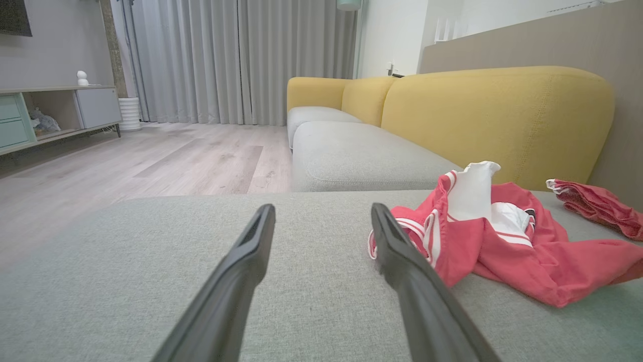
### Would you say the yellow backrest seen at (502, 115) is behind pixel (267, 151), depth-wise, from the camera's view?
No

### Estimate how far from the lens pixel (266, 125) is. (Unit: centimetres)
355.2 centimetres

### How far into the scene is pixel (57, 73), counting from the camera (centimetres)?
203.5 centimetres

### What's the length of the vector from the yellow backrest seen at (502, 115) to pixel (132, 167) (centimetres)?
207.3 centimetres

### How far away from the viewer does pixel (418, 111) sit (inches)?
49.0 inches

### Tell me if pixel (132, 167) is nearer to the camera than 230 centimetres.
Yes

